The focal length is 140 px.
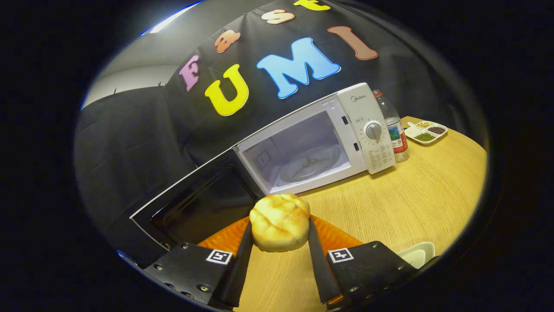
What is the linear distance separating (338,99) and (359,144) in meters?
0.13

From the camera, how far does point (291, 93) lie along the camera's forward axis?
593 mm

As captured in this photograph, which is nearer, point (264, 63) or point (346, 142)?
point (346, 142)

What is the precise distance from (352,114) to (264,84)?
1.770 feet

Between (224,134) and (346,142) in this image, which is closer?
(346,142)

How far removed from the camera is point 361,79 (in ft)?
1.49

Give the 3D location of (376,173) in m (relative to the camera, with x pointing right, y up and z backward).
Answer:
(0.251, -0.037, -0.309)

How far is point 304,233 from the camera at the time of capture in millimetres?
108

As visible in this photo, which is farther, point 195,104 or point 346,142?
point 195,104

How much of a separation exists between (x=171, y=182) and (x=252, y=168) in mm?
750

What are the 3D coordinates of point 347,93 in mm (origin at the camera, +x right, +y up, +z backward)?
(134, 156, -232)

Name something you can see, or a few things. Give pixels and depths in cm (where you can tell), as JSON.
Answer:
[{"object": "water bottle", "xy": [394, 128]}, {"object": "golden bread bun", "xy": [279, 222], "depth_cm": 11.4}, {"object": "bare glass turntable", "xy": [308, 164]}, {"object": "white microwave", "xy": [365, 125], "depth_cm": 25.4}, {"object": "white dish", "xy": [417, 253]}, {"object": "wooden table", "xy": [411, 203]}]

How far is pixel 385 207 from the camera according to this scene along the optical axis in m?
0.21

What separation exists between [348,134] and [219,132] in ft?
2.48

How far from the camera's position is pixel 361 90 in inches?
8.64

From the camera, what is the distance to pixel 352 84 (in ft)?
1.58

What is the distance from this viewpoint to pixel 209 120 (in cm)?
79.3

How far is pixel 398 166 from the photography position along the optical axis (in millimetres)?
277
